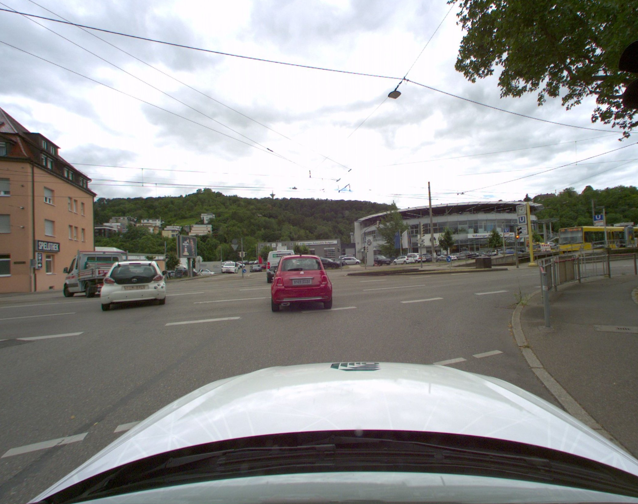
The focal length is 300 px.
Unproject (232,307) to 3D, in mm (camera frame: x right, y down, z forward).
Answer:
(-2449, 1600, 9091)

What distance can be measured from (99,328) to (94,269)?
29.5 ft

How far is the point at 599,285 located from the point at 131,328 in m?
13.6

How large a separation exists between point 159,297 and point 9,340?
342 centimetres

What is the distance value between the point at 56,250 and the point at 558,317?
42.1m

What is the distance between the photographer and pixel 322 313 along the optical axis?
742cm

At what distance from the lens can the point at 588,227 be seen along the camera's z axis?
90.4 ft

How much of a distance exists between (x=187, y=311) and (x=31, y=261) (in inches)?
1182

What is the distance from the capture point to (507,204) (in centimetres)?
7017

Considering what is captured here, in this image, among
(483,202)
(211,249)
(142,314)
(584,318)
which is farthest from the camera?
(211,249)

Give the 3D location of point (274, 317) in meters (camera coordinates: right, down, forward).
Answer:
(-1.00, 1.54, 7.32)

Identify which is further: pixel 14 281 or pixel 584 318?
pixel 14 281

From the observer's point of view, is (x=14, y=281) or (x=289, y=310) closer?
(x=289, y=310)

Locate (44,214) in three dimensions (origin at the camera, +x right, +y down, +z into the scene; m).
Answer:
(-26.33, -3.64, 32.17)

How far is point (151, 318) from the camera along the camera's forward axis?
819 centimetres

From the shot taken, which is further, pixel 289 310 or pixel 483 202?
pixel 483 202

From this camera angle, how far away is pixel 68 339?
625cm

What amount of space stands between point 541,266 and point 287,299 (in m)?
6.44

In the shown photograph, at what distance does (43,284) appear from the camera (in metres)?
31.5

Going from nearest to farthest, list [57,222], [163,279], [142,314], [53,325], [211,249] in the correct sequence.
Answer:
[53,325] < [142,314] < [163,279] < [57,222] < [211,249]

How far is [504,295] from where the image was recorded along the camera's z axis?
9.11 m

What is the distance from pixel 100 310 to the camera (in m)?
9.89

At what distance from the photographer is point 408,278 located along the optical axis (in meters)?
15.6
